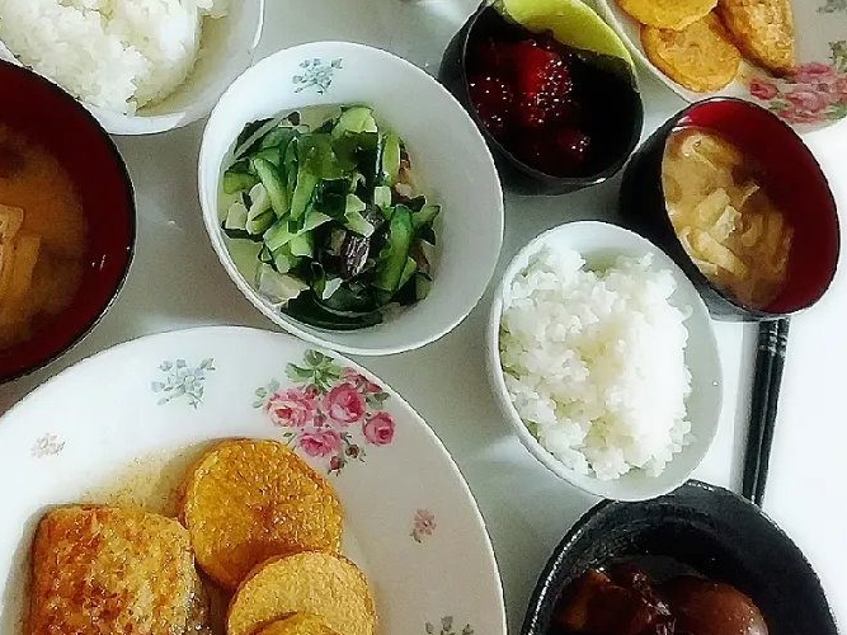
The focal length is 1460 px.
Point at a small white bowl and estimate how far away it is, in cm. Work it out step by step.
Location: (433, 173)
Opposite edges: (269, 57), (480, 296)
Span in the image = sqrt((480 - 269)**2 + (296 - 57)**2) = 319 px
Physical span ~ 13.2 cm
Depth = focal length * physical span / span in the image = 1460 * 13.2 / 319 = 60.4 cm
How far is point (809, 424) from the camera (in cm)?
67.2
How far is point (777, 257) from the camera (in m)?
0.668
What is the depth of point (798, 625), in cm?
59.8
